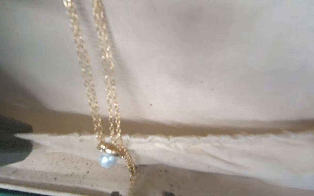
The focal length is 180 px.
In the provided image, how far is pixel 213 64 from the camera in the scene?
7.4 cm

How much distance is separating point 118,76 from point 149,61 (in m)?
0.017

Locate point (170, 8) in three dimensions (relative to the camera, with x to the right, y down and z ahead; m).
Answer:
(0.004, -0.029, 0.061)

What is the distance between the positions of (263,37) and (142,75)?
4.8cm

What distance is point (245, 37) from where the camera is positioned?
6.6 centimetres

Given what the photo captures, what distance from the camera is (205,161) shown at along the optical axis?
9.1cm

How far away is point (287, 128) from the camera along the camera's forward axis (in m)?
0.089

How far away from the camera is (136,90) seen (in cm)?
8.6

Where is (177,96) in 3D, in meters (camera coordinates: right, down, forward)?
(0.009, 0.000, 0.087)

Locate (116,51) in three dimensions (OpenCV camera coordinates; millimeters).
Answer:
(-18, -18, 74)

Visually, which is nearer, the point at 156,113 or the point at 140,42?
the point at 140,42

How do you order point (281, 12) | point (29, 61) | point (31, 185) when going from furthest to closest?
point (31, 185) → point (29, 61) → point (281, 12)

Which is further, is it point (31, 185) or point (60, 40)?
point (31, 185)

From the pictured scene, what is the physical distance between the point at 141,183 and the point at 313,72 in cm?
10.0

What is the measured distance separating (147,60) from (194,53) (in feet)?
0.065

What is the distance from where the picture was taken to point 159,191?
111 millimetres

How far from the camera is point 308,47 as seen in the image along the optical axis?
0.066 m

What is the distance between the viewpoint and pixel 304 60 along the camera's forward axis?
0.069m

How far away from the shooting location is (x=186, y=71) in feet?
0.253

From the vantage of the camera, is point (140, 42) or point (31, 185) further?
point (31, 185)

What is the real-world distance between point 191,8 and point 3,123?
9.3cm

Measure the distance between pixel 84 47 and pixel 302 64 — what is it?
85mm

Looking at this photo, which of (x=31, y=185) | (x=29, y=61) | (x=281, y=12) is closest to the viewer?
(x=281, y=12)
